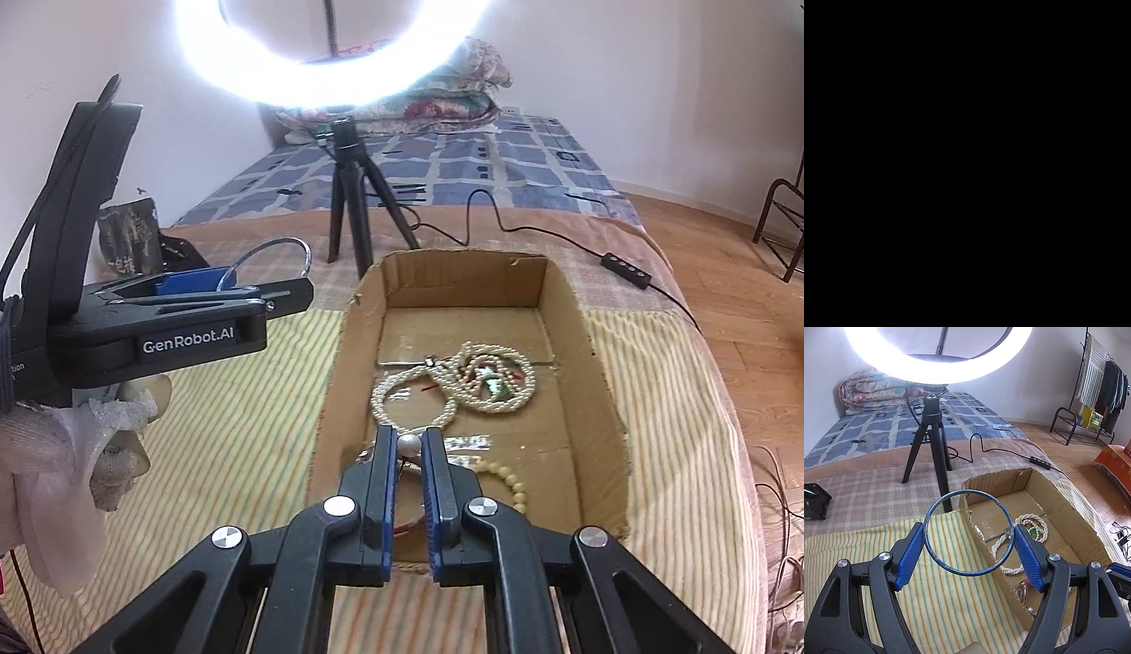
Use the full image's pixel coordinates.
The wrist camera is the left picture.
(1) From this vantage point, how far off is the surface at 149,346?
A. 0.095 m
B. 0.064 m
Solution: A.
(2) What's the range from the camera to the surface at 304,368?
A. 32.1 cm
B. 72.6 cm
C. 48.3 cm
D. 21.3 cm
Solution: A.
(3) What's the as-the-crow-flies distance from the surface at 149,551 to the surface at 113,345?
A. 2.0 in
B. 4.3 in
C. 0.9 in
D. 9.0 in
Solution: D.
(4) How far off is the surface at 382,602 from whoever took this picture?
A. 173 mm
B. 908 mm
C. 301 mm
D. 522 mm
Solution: A.
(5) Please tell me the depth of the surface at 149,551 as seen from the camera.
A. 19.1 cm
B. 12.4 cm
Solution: A.
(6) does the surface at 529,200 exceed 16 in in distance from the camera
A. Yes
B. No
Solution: A.
